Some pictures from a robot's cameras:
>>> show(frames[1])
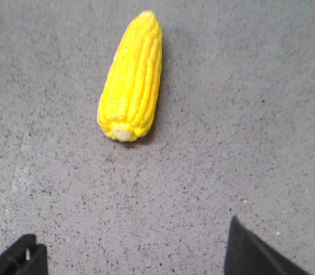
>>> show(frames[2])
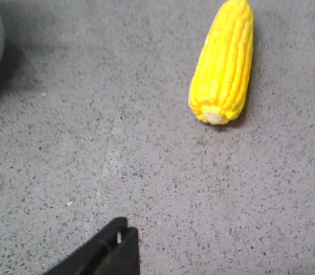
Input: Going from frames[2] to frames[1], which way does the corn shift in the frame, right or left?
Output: left
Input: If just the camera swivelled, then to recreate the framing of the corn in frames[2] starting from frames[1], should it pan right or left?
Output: left
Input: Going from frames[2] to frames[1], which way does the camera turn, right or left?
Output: right
